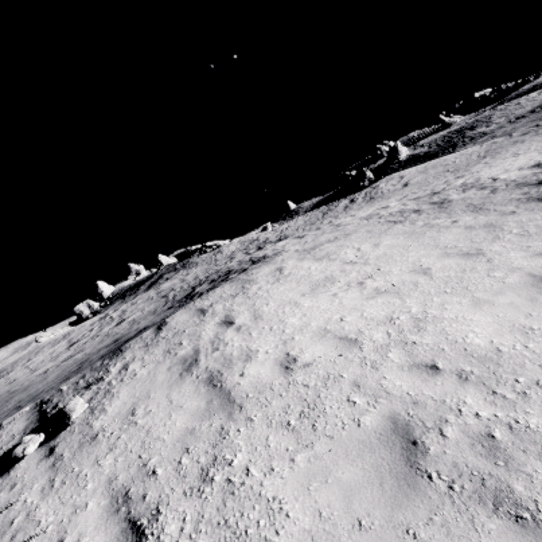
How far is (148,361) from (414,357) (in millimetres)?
5040

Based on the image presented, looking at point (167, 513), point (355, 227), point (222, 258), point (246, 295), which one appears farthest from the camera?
point (222, 258)

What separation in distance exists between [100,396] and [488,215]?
10810 mm

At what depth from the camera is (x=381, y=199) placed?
30437 mm

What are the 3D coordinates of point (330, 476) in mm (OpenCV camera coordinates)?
(588, 2181, 4651)

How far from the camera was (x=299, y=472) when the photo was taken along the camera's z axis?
4800 millimetres

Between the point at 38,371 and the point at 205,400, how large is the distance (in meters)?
14.7

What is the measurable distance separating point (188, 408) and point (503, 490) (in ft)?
13.5

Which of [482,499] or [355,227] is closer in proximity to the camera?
[482,499]

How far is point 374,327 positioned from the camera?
737cm

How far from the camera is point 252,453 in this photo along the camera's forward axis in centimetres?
525

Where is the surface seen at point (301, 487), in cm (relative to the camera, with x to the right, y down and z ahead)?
(29, 229, 460)

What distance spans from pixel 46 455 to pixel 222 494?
353 centimetres

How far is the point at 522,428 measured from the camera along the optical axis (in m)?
4.66

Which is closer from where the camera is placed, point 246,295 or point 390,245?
point 246,295

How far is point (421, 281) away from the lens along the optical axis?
8.98 meters

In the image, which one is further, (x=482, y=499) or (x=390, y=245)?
(x=390, y=245)

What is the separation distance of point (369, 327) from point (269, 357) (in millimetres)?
1709

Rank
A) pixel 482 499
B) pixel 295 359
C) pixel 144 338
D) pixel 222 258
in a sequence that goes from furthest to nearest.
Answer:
1. pixel 222 258
2. pixel 144 338
3. pixel 295 359
4. pixel 482 499

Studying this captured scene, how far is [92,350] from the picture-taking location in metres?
16.1

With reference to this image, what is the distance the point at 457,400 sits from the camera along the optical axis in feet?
17.3

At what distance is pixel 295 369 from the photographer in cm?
676

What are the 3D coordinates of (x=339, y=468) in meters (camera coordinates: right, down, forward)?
(0.69, 2.12, 4.72)
